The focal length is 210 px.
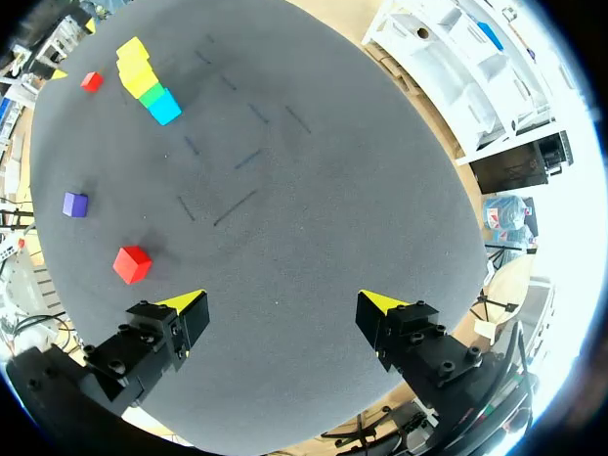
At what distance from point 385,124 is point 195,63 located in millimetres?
279

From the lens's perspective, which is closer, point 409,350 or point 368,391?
point 409,350

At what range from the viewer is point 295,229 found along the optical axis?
0.703 feet

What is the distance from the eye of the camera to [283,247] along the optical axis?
0.698 feet

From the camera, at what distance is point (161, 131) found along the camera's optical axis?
0.188m

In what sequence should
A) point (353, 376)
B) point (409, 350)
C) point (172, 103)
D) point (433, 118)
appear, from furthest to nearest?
1. point (433, 118)
2. point (353, 376)
3. point (172, 103)
4. point (409, 350)

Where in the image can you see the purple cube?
(74, 203)

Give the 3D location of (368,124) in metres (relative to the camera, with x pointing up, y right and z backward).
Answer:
(0.128, 0.082, -0.228)

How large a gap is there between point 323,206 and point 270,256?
0.250ft

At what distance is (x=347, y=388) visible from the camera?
0.230 m

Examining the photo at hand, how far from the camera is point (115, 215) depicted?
17.8 cm

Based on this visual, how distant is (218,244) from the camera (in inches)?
7.93

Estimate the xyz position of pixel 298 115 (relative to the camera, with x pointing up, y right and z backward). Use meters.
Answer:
(0.129, -0.005, -0.214)

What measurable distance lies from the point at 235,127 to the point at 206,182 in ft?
0.228

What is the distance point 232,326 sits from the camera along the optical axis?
204 mm

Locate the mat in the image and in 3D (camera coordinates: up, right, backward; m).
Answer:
(236, 159), at (0.072, -0.072, -0.204)

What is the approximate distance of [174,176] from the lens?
0.192m

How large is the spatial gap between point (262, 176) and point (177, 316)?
166mm

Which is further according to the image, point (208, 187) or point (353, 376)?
point (353, 376)
